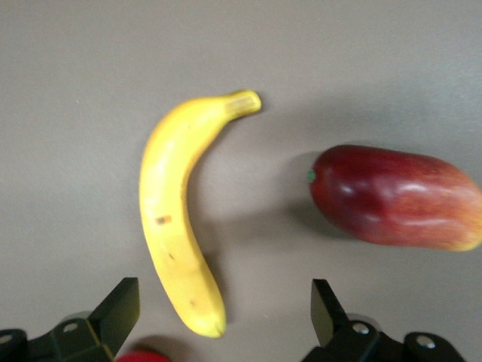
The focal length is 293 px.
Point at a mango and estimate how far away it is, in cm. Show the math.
Position in the image: (395, 196)
Endpoints: (391, 245), (401, 152)
Size in pixels = √((401 - 391)² + (245 - 152)²) = 94 px
True size ≈ 6.1 cm
Depth = focal length · true size / size in pixels = 293 · 6.1 / 94 = 19.0 cm
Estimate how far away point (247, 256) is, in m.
0.24
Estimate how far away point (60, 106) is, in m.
0.24
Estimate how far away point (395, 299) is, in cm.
24.1
